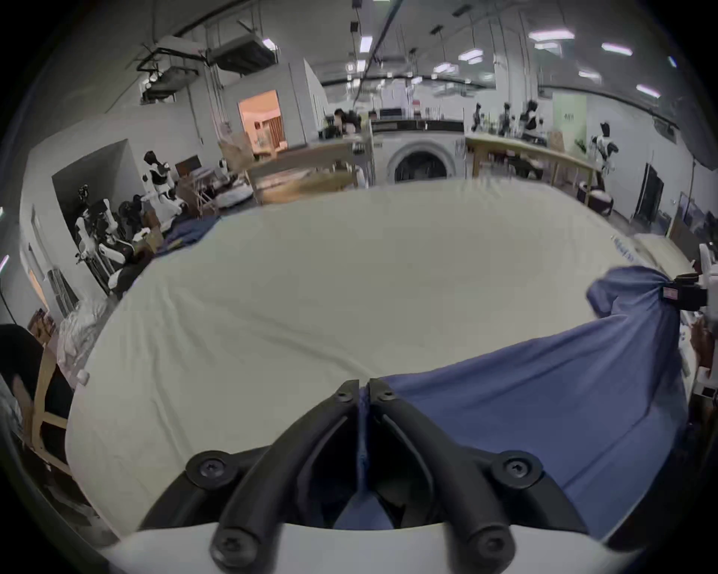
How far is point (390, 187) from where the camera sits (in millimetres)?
759

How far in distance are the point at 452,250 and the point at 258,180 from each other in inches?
56.65

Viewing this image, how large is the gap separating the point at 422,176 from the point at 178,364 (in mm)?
1430

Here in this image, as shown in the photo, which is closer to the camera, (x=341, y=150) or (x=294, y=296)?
(x=294, y=296)

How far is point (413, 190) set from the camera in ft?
2.337

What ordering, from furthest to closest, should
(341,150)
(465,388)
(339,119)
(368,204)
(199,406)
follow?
(339,119), (341,150), (368,204), (199,406), (465,388)

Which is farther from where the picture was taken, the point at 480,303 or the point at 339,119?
the point at 339,119

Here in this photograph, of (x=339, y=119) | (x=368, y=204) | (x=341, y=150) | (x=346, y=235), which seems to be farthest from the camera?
(x=339, y=119)

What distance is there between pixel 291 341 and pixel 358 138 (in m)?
1.344

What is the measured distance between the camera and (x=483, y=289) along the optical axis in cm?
31.2

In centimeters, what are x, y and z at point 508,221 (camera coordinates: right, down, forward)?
(40.9, -18.2, 47.3)

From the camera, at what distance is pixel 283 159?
1103mm

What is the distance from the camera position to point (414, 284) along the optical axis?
33.9cm

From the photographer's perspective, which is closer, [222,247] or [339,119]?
[222,247]

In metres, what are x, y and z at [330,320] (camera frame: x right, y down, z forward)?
(-0.042, 0.047, 0.304)

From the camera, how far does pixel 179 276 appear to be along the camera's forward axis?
0.461 meters

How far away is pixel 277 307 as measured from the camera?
1.100 ft

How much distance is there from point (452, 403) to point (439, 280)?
0.714ft

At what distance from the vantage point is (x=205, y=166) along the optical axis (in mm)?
3945

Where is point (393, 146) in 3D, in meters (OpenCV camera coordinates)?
(0.196, -0.803, 1.028)

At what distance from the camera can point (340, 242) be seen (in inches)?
18.39

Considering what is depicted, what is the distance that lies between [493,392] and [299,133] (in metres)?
6.324

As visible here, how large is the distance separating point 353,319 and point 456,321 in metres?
0.146
